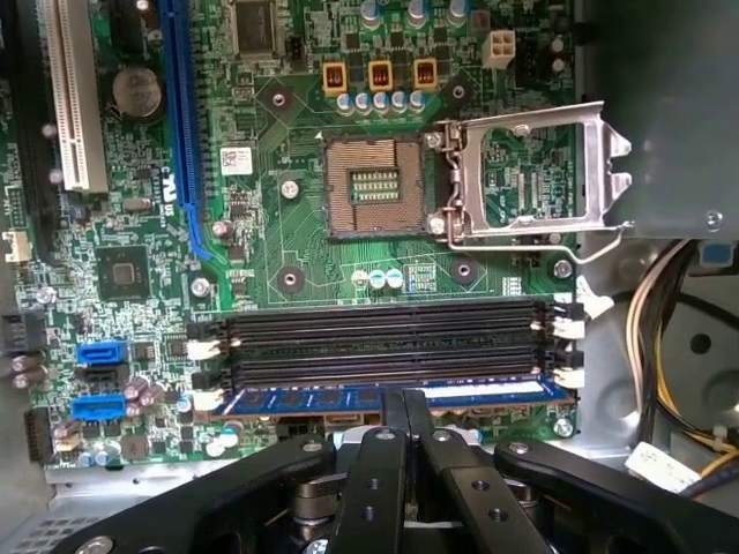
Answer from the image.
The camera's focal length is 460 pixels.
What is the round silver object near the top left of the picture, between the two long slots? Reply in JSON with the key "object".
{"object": "coin cell battery"}

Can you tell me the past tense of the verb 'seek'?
Sought

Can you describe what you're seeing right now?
I see a green computer motherboard inside a metal case, with an empty processor socket, memory slots, some cables on the right and my black gripper at the bottom.

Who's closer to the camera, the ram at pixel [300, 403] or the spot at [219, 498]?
Of the ram at pixel [300, 403] and the spot at [219, 498], the lower depth value goes to the spot at [219, 498].

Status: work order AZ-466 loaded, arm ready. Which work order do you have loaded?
AZ-466

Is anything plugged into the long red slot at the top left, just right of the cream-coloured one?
That slot is blue, not red, and looks empty.

